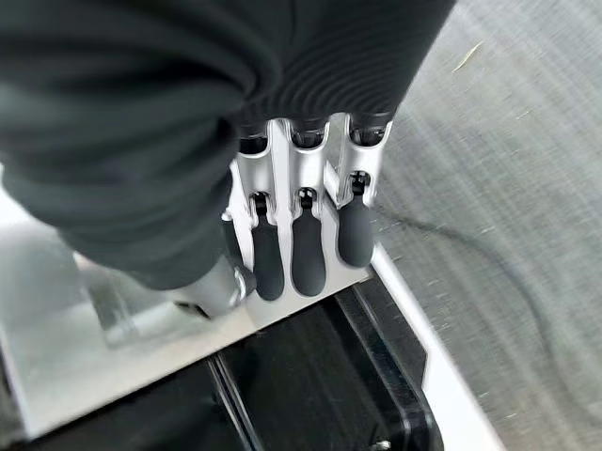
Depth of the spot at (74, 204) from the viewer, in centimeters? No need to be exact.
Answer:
5 cm
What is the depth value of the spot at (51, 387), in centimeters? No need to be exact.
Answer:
14 cm
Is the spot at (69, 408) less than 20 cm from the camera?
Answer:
yes
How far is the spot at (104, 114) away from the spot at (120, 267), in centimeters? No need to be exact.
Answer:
4 cm
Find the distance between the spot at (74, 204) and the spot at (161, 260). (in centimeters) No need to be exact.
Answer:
2 cm
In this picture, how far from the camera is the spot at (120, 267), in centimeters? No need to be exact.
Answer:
6 cm
